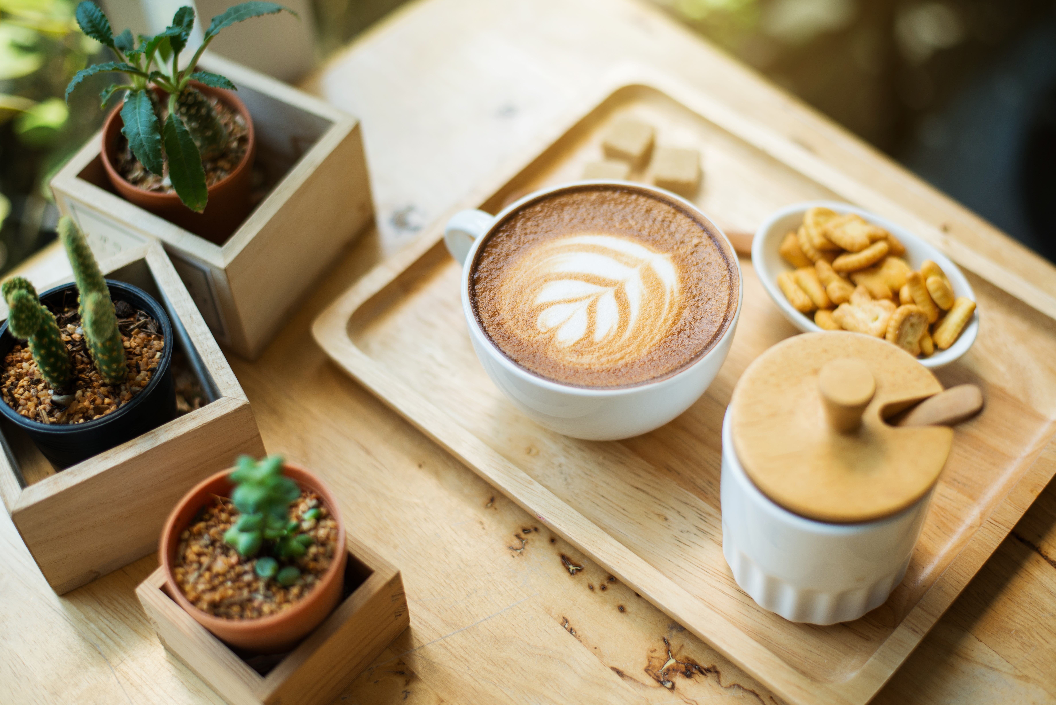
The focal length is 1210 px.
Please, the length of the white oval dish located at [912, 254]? 0.111 m
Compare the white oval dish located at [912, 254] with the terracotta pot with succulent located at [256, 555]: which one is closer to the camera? the terracotta pot with succulent
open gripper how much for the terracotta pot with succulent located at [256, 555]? 0.069 m
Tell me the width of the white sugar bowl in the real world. 0.077 m
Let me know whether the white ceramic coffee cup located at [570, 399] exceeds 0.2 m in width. no
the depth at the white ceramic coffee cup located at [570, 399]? 0.484 m
